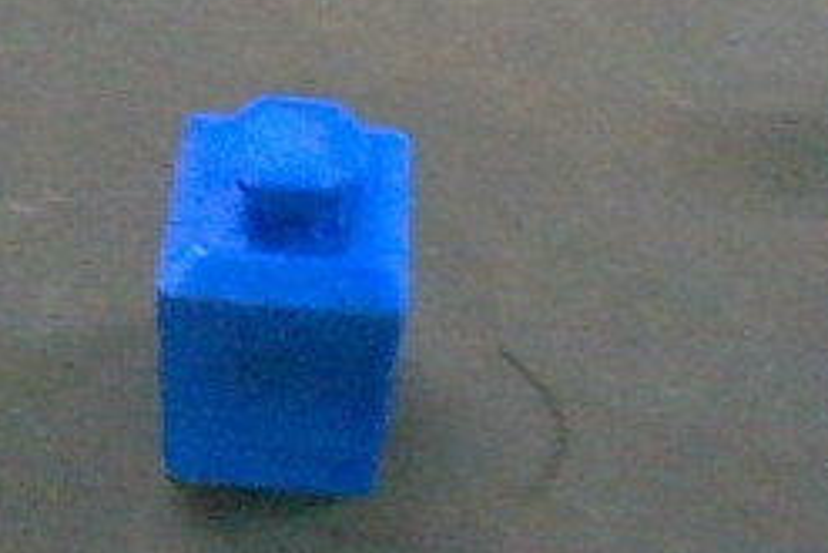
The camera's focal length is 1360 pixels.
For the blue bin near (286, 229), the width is 5 cm.
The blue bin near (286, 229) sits 25 cm from the camera.
